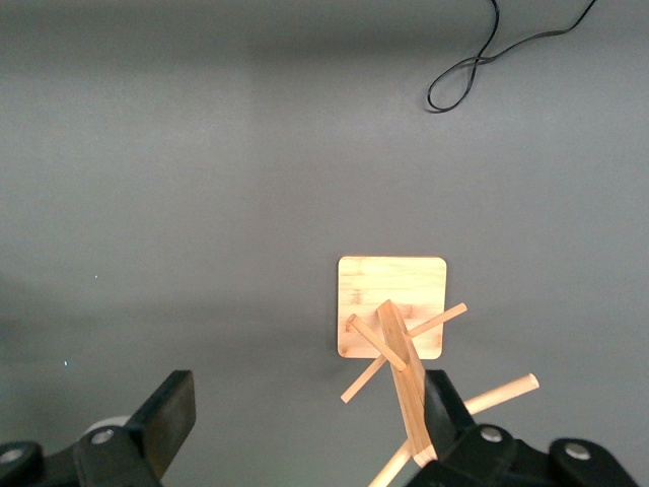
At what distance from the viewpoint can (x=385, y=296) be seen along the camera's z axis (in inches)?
23.32

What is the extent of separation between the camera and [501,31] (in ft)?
1.76

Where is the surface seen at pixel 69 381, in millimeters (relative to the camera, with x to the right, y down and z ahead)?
(-429, 228, 646)

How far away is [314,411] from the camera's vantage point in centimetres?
63.9

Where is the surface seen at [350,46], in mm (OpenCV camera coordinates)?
(32, -279, 548)

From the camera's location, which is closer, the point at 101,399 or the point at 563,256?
the point at 563,256

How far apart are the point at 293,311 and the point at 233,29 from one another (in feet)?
1.38

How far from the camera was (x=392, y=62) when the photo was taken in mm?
550

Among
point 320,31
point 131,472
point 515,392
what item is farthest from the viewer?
point 320,31

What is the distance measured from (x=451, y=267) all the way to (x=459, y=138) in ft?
0.62

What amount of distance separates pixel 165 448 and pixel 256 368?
1.721 feet

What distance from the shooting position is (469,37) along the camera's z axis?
54.0cm

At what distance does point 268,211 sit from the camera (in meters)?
0.59

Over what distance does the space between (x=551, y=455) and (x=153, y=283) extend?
61.1 cm

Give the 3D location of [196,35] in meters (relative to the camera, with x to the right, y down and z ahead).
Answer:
(-0.186, -0.298, 0.553)

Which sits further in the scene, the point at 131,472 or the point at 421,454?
the point at 421,454

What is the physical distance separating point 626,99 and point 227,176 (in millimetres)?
578

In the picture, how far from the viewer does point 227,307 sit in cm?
61.6

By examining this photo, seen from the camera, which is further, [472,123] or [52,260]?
[52,260]

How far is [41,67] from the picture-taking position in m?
0.57

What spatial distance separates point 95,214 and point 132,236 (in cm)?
6.5

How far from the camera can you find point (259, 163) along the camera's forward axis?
1.899 feet

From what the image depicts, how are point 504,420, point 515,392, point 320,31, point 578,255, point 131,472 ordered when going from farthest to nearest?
1. point 504,420
2. point 578,255
3. point 320,31
4. point 515,392
5. point 131,472
